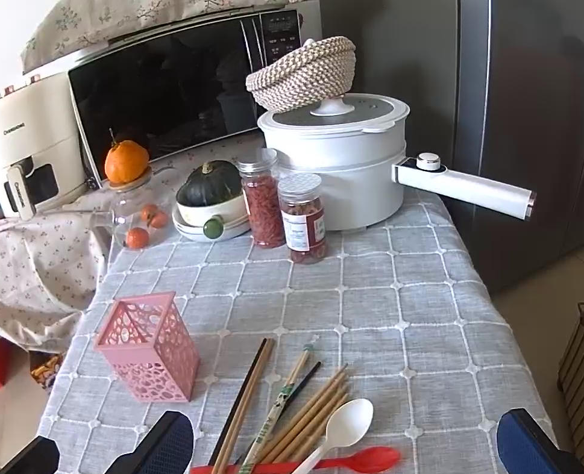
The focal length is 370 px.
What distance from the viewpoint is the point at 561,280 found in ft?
2.663

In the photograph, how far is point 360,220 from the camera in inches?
21.96

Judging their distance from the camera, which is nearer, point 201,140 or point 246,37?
point 246,37

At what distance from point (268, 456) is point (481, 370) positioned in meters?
0.232

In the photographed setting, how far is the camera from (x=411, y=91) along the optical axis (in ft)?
2.231

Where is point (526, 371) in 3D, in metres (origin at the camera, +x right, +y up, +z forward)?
(0.247, -0.136, 0.316)

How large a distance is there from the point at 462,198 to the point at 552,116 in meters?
0.350

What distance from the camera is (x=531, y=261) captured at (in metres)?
0.789

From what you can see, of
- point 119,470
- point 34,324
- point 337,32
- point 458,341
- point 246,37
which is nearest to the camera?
point 119,470

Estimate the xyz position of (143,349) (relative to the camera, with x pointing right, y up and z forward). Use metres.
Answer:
(-0.142, -0.098, 0.316)

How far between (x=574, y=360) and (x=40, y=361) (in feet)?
3.726

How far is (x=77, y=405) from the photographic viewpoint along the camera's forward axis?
0.378 m

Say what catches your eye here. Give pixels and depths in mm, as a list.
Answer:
- red spoon [365,459]: 273 mm
- fridge [536,64]: 505 mm
- pink perforated utensil holder [148,351]: 318 mm
- white spoon [332,444]: 286 mm

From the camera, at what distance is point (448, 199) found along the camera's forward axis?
2.225 feet

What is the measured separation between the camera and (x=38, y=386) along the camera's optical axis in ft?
2.630

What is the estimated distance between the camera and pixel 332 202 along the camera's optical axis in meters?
0.535

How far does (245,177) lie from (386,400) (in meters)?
0.348

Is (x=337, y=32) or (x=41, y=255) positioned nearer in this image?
(x=41, y=255)
